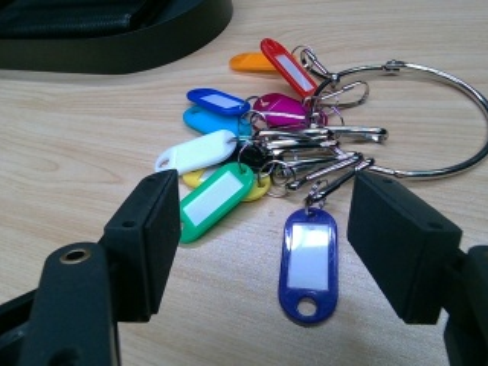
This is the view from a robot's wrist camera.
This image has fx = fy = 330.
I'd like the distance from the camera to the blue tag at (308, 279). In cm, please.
12.3 cm
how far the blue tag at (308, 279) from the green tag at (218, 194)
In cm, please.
5.4 cm
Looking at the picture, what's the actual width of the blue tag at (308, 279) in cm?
2.1 cm
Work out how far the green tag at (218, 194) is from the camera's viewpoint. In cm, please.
15.0 cm
